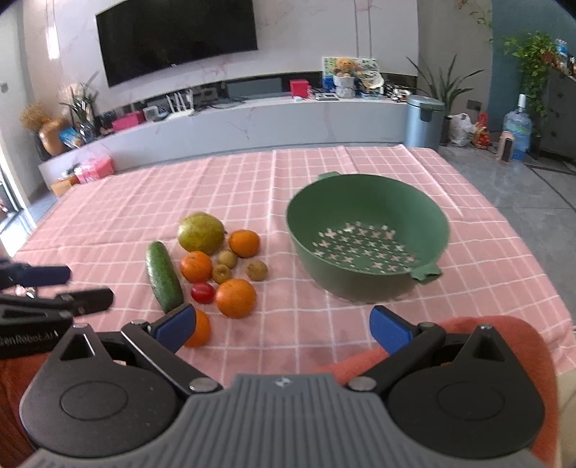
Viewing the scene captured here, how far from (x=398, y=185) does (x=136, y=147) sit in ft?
6.60

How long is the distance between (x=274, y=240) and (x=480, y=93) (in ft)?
7.95

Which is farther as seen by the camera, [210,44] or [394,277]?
[210,44]

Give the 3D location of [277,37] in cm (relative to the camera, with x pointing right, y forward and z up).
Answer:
(-4.6, 147.5, 142.9)

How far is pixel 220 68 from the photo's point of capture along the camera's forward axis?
1.62 meters

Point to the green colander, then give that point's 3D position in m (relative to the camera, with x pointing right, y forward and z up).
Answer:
(367, 202), at (0.123, 0.383, 0.061)

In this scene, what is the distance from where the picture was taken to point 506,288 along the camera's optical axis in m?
0.28

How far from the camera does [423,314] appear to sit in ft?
0.91

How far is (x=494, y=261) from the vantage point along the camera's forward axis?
0.32 meters

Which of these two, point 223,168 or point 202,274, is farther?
point 223,168

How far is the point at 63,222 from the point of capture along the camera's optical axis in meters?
0.53

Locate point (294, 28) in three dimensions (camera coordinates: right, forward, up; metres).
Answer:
(0.071, 1.422, 1.486)

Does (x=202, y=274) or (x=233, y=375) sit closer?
(x=233, y=375)

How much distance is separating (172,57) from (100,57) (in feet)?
2.39

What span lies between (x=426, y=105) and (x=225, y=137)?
4.306 feet

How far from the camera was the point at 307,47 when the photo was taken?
1.52 meters

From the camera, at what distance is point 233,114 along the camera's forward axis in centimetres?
163.1

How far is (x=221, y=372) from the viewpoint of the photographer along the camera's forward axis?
0.25 meters
